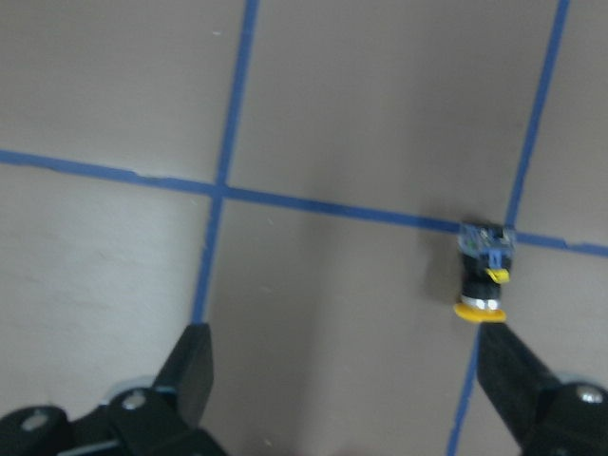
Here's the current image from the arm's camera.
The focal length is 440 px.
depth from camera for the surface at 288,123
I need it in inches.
Close to 13.4 in.
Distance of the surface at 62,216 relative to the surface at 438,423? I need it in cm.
About 35.2 cm.
